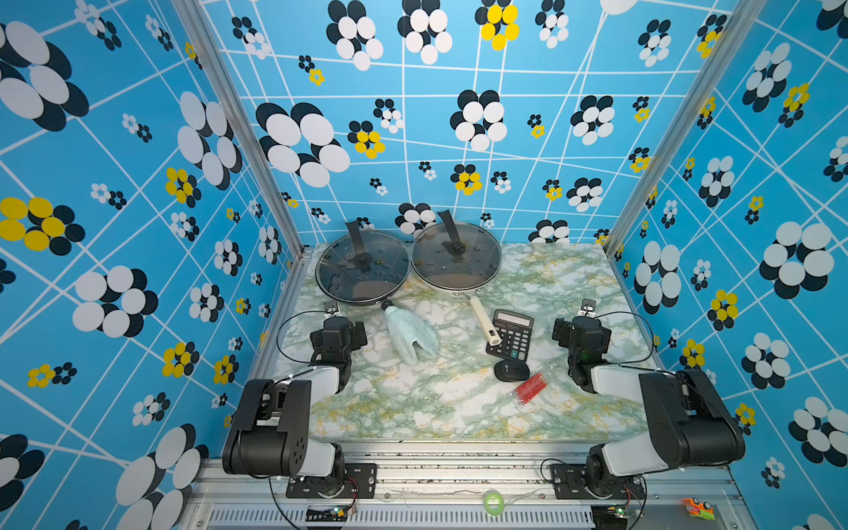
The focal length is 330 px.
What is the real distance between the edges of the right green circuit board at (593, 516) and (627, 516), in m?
0.073
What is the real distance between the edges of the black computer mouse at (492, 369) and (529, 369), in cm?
10.6
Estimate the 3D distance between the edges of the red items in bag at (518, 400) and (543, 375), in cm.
10.0
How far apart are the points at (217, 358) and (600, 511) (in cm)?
96.8
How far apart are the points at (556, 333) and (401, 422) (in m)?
0.478
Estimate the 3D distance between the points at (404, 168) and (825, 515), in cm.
118.2
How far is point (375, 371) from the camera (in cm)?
92.8
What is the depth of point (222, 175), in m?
0.842
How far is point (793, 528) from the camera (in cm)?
62.9
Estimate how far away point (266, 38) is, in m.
0.756
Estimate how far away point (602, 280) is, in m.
1.141
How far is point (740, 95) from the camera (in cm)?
72.8
